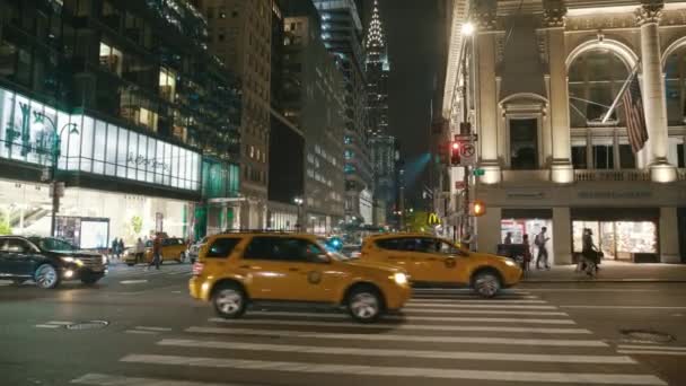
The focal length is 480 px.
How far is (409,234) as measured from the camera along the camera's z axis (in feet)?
49.9

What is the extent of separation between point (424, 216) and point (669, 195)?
52266 millimetres

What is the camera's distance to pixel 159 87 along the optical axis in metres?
44.9

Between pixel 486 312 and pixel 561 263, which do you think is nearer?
pixel 486 312

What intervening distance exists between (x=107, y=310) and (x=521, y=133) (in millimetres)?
25514

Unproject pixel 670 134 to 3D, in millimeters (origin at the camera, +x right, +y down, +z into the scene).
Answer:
(20240, -3588, 29453)

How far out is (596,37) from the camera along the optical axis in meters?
30.2

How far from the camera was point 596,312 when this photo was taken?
1188cm

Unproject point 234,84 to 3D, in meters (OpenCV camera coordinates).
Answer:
(-14.30, -14.30, 62.66)

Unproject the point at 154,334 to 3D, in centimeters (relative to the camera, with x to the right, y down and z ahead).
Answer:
(-362, 271, 912)

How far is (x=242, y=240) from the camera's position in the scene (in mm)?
10836

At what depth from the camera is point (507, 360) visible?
7355 millimetres

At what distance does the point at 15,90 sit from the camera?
29172 millimetres

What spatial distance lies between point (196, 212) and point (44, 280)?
3504 cm

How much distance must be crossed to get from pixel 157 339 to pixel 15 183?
89.2 ft

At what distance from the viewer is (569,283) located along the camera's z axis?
1880cm

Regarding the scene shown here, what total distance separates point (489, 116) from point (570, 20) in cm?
821

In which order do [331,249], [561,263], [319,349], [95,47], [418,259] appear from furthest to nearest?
[95,47] → [561,263] → [418,259] → [331,249] → [319,349]

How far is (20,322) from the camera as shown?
1029 cm

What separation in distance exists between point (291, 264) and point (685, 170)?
28.4 meters

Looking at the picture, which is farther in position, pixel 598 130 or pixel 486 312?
pixel 598 130

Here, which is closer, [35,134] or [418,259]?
[418,259]

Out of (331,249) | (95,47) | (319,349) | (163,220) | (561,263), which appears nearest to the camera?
(319,349)
